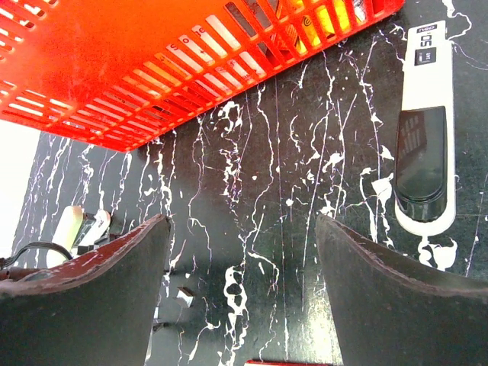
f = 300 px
Q: Which way should I jog the tool to line it up with the red basket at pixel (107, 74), left or right?
[a] right [b] left
A: b
Q: Determine if the end effector, advanced 0.4 meters along its pointing direction, would still be short of the red basket.
[a] No [b] Yes
A: a
